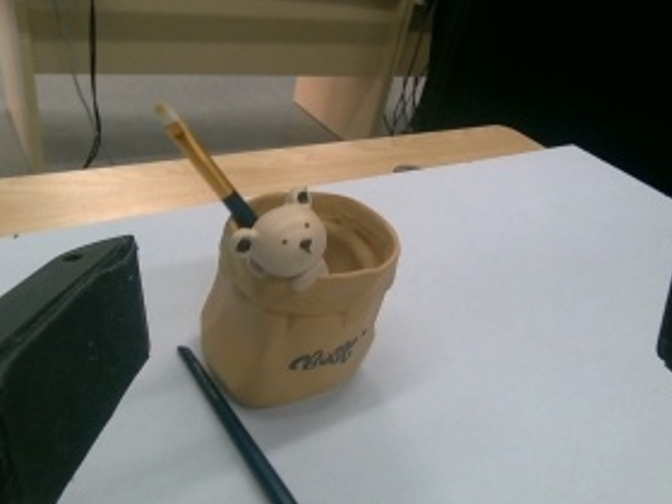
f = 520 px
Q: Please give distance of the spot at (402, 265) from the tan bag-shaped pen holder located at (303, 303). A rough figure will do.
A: 0.16 m.
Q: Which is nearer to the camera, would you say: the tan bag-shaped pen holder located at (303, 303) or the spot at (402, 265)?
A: The tan bag-shaped pen holder located at (303, 303).
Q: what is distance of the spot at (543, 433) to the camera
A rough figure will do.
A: 0.26 m.
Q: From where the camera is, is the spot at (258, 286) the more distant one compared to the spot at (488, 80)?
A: No.
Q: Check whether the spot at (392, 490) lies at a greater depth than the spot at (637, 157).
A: No.
